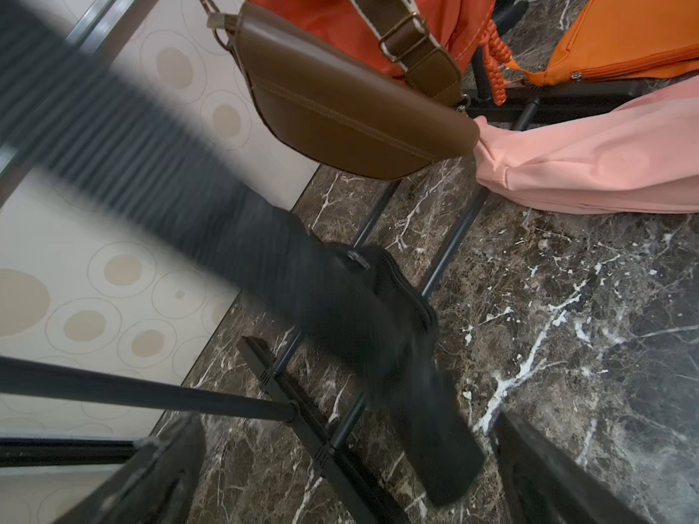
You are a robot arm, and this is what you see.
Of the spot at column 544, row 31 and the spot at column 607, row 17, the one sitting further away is the spot at column 544, row 31.
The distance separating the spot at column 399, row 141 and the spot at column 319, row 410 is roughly 14.4 inches.
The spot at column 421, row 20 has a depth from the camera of 9.1 inches.
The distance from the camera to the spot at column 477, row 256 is 16.0 inches.
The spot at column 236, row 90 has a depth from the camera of 23.3 inches.
